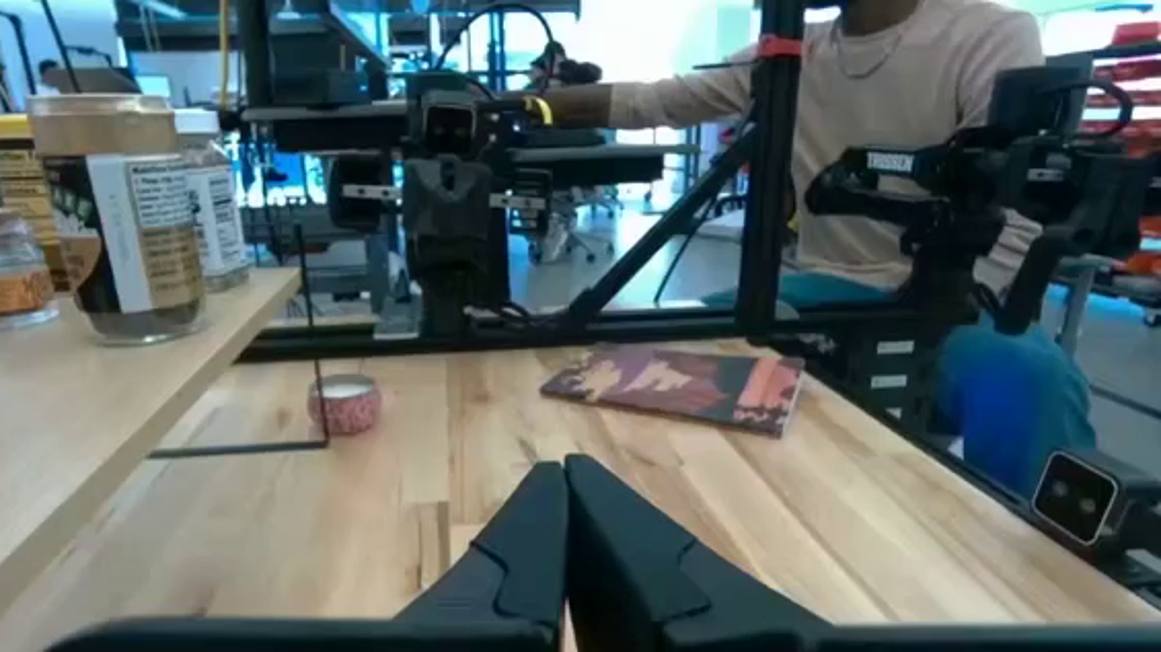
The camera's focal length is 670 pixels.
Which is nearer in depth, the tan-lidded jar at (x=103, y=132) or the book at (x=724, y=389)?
The tan-lidded jar, I think.

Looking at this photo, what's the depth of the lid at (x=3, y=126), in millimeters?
386 mm from the camera.

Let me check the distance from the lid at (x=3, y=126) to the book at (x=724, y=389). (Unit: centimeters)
Best guess: 58.8 cm.

